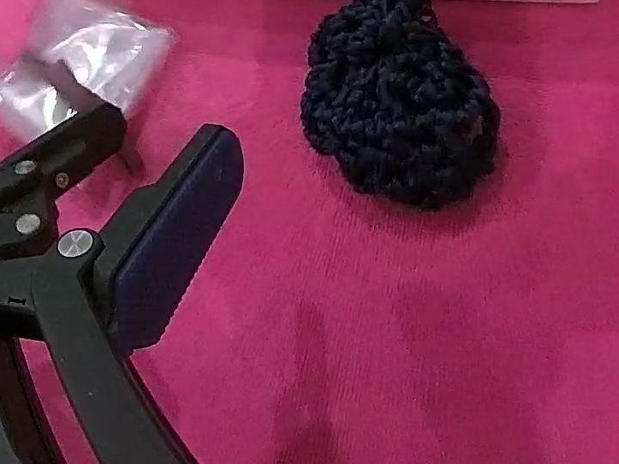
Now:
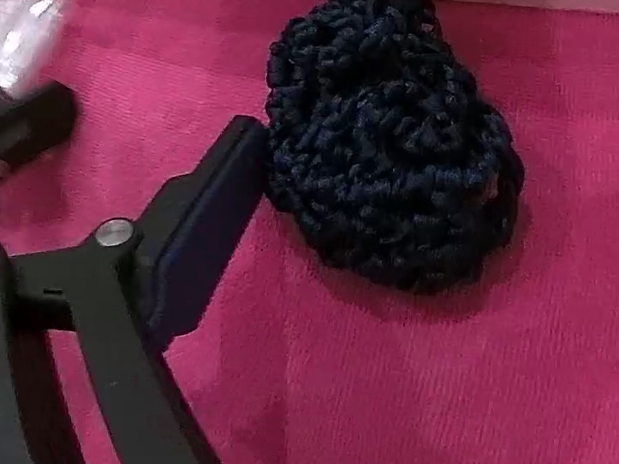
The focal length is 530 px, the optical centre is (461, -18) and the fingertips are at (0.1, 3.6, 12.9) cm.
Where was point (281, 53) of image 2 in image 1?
[318, 41]
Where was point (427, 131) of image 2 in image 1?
[428, 86]
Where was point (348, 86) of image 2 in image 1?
[370, 60]
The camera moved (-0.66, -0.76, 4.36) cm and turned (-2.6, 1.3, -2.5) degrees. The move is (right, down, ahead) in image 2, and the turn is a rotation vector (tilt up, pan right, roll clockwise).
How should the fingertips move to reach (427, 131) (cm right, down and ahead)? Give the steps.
In image 1: (428, 86)
Lens distortion: small
Without the rotation = (428, 86) rotated by (2.6, -1.3, 2.5) degrees = (412, 60)
Parallax in y = 60 - 131 = -71 px
Pixels from centre = 60 - (-18) = 78 px
Depth = (focal length × move down - pixels from centre × move ahead) / parallax = (530 × (-0.76) - 78 × 4.36) / (-71) = (-402.8 - 340.08) / (-71) = -742.88 / (-71) = 10.5 cm
Right of the camera = (x - centre x) × depth / focal length = (427 - 461) × 10.5 / 530 = -0.7 cm
Down from the camera = (y - centre y) × depth / focal length = (131 - (-18)) × 10.5 / 530 = 3.0 cm
Offset = (right, down, depth) - fingertips = (-0.7, 3.0, 10.5) - (0.1, 3.6, 12.9) = (-0.8, -0.6, -2.4) cm
If I closed now, would that point be between the fingertips? maybe
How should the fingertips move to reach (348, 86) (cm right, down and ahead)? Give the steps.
In image 1: (370, 60)
Lens distortion: small
Without the rotation = (370, 60) rotated by (2.6, -1.3, 2.5) degrees = (355, 32)
Parallax in y = 32 - 86 = -54 px
Pixels from centre = 32 - (-18) = 50 px
Depth = (focal length × move down - pixels from centre × move ahead) / parallax = (530 × (-0.76) - 50 × 4.36) / (-54) = (-402.8 - 218) / (-54) = -620.8 / (-54) = 11.5 cm
Right of the camera = (x - centre x) × depth / focal length = (348 - 461) × 11.5 / 530 = -2.5 cm
Down from the camera = (y - centre y) × depth / focal length = (86 - (-18)) × 11.5 / 530 = 2.3 cm
Offset = (right, down, depth) - fingertips = (-2.5, 2.3, 11.5) - (0.1, 3.6, 12.9) = (-2.6, -1.3, -1.4) cm
If I closed now, would that point be between the fingertips? maybe
